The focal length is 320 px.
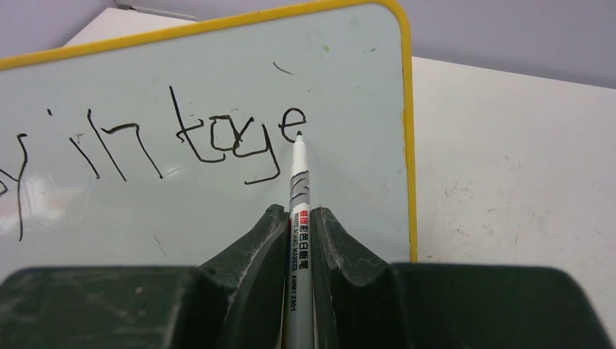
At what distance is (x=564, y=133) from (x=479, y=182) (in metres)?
0.149

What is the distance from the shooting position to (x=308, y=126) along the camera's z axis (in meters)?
0.197

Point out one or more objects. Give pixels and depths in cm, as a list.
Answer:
- marker (298, 182): 15.4 cm

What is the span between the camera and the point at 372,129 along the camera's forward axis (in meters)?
0.200

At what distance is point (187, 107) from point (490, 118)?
417mm

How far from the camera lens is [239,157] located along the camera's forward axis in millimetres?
203

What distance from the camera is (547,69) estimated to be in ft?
1.565

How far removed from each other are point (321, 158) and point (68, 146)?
159 millimetres

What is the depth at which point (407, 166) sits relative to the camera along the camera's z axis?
8.36 inches

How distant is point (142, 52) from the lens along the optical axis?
0.177m

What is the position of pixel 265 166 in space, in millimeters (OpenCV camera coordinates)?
(-26, -5, 206)

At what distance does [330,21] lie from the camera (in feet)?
0.573

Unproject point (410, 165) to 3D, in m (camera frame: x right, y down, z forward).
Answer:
(0.070, -0.006, 0.212)

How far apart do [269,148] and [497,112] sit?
39.0 cm

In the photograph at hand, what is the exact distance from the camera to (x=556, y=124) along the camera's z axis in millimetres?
425

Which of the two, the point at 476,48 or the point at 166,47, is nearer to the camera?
the point at 166,47

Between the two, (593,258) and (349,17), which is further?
(593,258)

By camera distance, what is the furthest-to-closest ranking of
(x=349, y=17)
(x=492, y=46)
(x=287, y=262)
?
(x=492, y=46) > (x=349, y=17) > (x=287, y=262)
